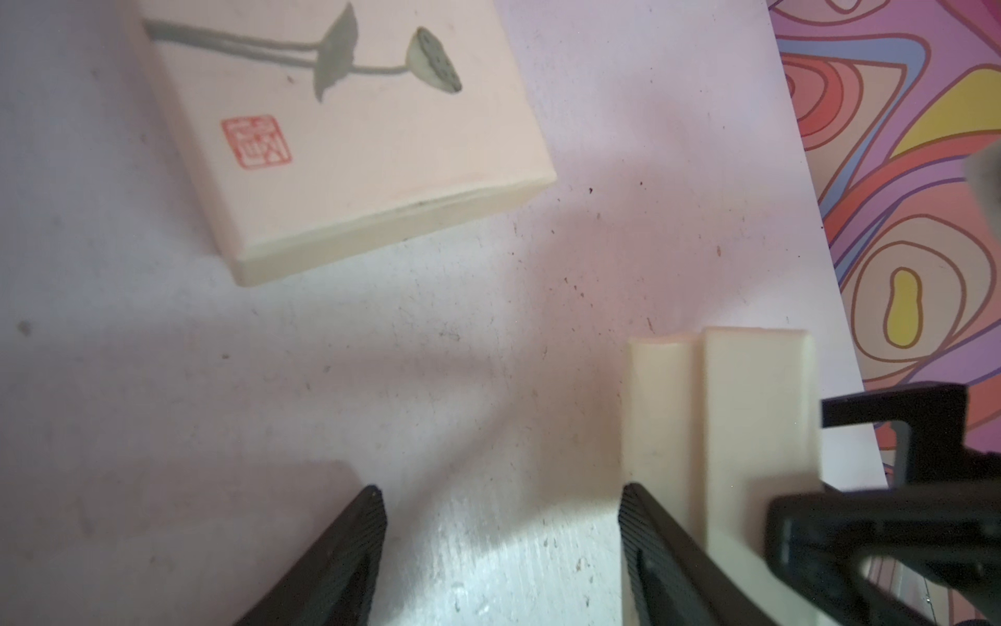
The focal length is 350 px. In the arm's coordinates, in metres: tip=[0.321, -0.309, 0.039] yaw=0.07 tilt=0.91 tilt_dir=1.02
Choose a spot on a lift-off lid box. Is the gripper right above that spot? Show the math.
Lift-off lid box: pixel (731, 412)
Spot straight below the gripper: (457, 488)
Gap right in the picture ≈ 0.035 m
Gap up in the picture ≈ 0.024 m
Picture right, in the arm's axes = (cos(yaw), sin(yaw)) = (cos(0.07), sin(0.07)) = (0.998, 0.070)
Picture up, in the arm's axes = (-sin(yaw), cos(yaw)) = (-0.070, 0.998)
Move = gap right × picture right + gap up × picture up = 0.035 × (0.998, 0.070) + 0.024 × (-0.070, 0.998) = (0.033, 0.026) m
New position = tip + move = (0.321, -0.309) + (0.033, 0.026) = (0.354, -0.283) m
Length of the move = √(0.033² + 0.026²) = 0.042 m
Lined up (within 0.02 m)? 0.042 ≥ 0.02, so no
